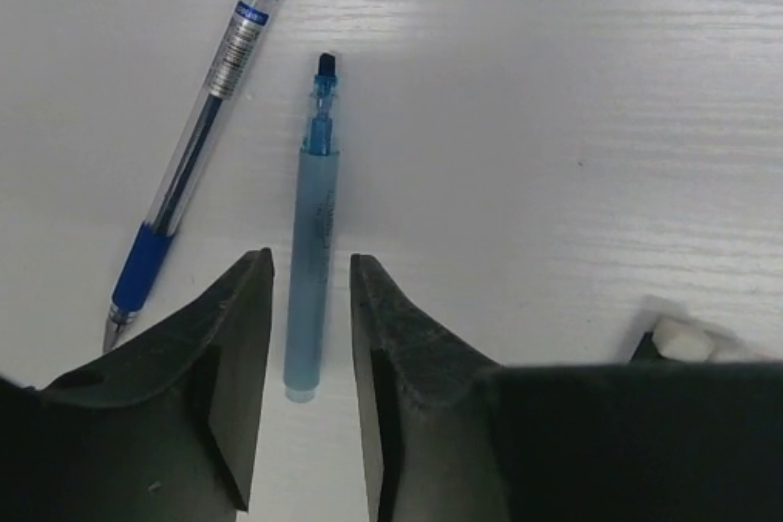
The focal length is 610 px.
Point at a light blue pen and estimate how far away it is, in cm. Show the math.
Pixel: (320, 152)
Endpoints: (293, 227), (332, 229)
Span in the image = √((332 - 293)² + (229 - 227)²) = 39 px
True span ≈ 1.1 cm
Distance from the camera = focal length · true span / span in the image = 610 · 1.1 / 39 = 17.2 cm
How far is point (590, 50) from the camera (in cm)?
14.8
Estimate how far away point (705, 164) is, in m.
0.15
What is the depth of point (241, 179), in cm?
17.5
